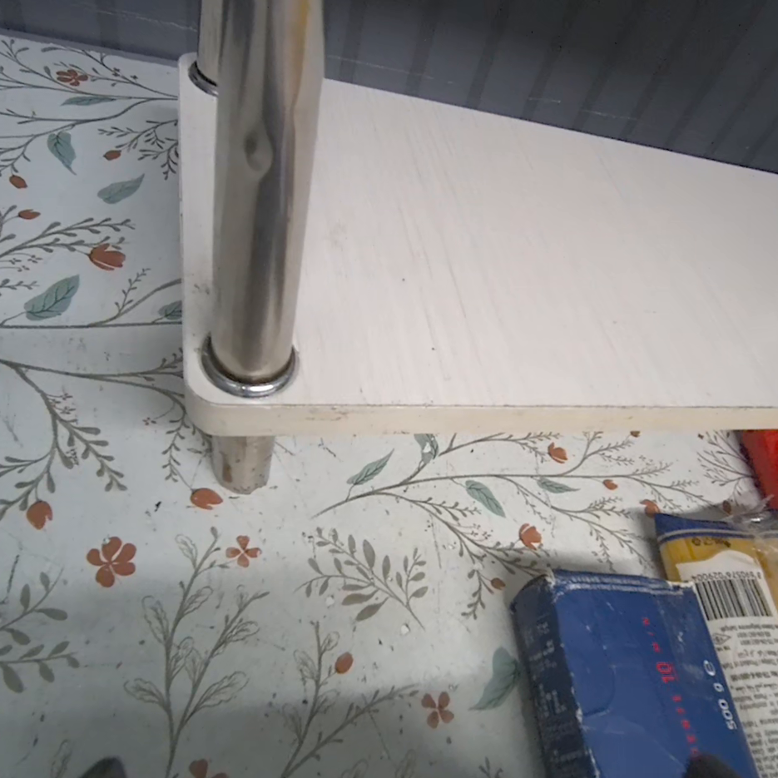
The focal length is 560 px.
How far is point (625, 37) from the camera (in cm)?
47.6
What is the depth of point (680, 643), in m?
0.211
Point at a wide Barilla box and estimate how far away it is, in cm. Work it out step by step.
Location: (633, 708)
Opposite edges: (533, 707), (721, 668)
Size in pixels = sqrt((721 - 533)**2 + (707 - 668)**2) = 192 px
Real size ~ 7.2 cm
Depth = focal length * real size / size in pixels = 560 * 7.2 / 192 = 21.0 cm
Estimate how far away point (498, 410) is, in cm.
20.7
